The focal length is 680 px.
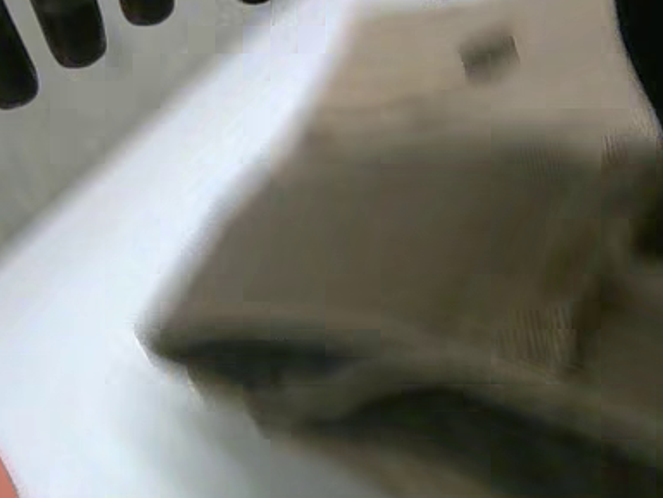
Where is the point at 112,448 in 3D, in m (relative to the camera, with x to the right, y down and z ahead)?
(-0.087, 0.080, 0.261)

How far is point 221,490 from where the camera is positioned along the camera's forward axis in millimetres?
219

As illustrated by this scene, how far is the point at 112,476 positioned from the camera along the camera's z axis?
0.248m

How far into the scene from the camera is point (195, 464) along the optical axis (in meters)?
0.233

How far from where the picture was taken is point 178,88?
66.3 centimetres

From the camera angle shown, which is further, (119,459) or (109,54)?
(109,54)

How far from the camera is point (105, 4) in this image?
60.6 cm

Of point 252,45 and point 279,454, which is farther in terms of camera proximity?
point 252,45

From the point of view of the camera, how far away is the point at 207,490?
0.221 m

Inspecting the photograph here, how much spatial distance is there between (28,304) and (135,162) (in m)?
0.171

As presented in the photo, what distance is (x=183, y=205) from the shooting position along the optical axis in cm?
42.2

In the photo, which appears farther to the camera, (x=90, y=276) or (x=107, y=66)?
(x=107, y=66)

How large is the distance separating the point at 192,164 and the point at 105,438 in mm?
247

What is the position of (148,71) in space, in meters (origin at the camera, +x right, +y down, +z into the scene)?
(-0.177, -0.172, 0.643)

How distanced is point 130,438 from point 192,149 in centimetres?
28.7

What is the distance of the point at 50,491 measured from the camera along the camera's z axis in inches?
10.19

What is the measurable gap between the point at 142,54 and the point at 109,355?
1.323 feet

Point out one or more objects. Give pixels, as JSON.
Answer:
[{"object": "folded garment", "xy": [462, 247]}]
